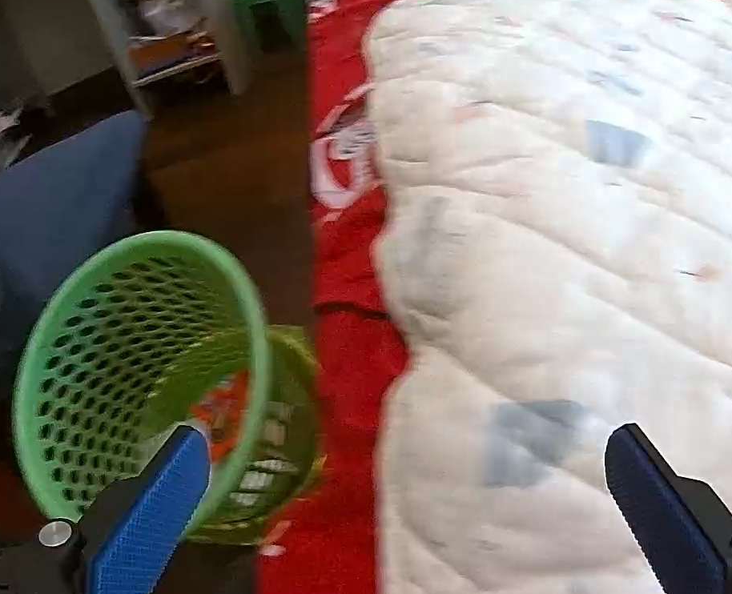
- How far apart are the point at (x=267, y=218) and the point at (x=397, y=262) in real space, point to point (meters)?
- Roughly 0.908 m
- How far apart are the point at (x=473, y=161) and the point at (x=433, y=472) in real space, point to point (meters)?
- Roughly 0.177 m
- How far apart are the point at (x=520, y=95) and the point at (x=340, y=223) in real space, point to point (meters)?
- Roughly 0.172 m
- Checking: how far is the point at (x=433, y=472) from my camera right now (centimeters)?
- Roughly 19.7 cm
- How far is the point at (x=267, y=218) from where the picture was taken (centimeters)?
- Roughly 113.3 cm
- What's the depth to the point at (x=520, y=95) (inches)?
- Roughly 12.1 in
